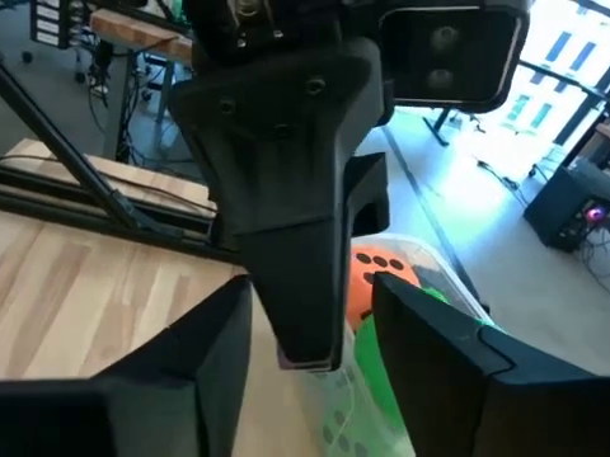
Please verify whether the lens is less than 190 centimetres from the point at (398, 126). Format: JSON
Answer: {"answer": false}
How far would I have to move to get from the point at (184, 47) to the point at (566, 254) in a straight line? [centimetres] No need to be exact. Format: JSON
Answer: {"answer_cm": 309}
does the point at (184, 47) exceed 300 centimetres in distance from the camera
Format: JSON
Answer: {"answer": false}
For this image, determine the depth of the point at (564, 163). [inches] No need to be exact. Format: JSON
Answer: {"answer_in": 140}
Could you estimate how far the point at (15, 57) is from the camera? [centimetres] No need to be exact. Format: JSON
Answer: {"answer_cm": 265}
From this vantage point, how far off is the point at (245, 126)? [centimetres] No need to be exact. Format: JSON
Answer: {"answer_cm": 12}
